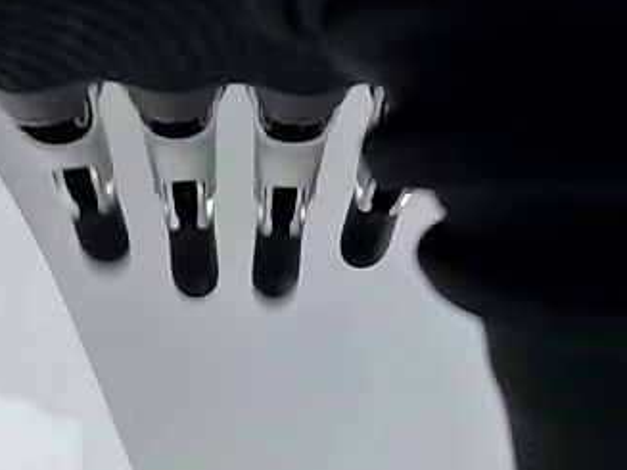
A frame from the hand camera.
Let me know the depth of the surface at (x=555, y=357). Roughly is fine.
About 7 centimeters.
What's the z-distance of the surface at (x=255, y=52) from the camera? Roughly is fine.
About 8 centimeters.
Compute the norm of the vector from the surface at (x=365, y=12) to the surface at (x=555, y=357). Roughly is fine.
About 4 centimeters.
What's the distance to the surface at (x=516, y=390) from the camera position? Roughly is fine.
About 8 centimeters.
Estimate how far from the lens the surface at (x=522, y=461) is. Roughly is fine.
About 8 centimeters.
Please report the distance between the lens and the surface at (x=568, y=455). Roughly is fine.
About 7 centimeters.
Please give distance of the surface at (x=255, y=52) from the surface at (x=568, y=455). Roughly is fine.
About 6 centimeters.
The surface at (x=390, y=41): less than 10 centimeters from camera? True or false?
True.
